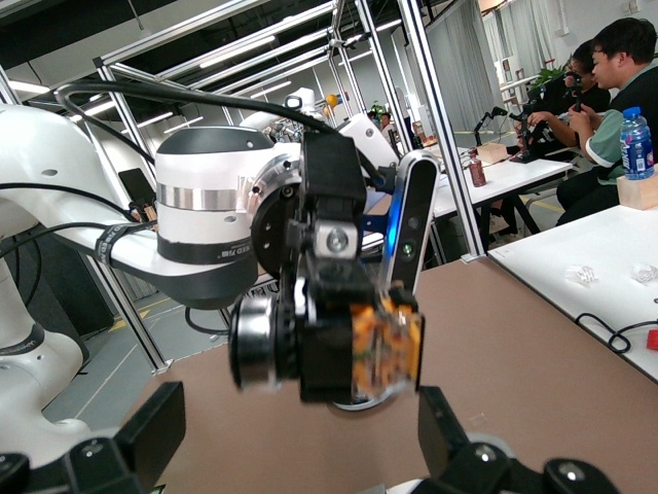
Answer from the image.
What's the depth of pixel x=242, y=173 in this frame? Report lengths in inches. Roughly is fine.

Approximately 13 in.

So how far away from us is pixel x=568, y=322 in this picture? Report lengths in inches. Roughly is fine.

Approximately 34 in.

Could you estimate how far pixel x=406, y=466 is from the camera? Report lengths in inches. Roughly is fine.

Approximately 26 in.

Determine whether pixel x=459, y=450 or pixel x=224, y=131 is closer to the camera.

Pixel x=459, y=450.

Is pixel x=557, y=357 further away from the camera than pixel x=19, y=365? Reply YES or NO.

YES.

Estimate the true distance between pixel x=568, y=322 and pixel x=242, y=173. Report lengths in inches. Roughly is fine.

Approximately 32 in.

